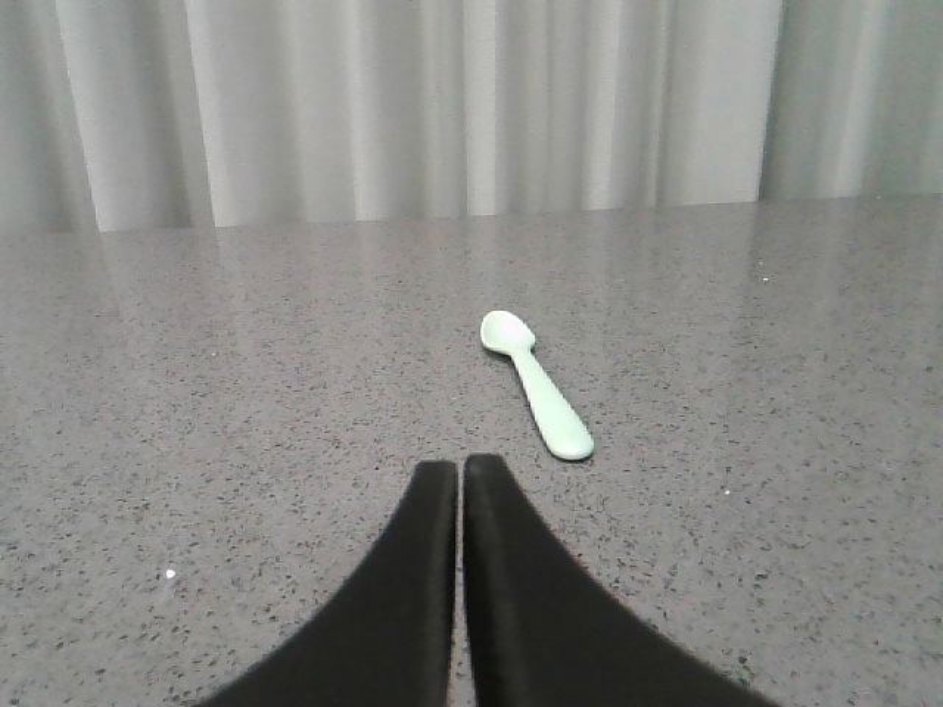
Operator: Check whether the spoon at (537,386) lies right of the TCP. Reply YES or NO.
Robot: YES
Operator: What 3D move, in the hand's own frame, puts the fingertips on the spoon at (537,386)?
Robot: 0.048 m to the right / 0.103 m down / 0.248 m forward
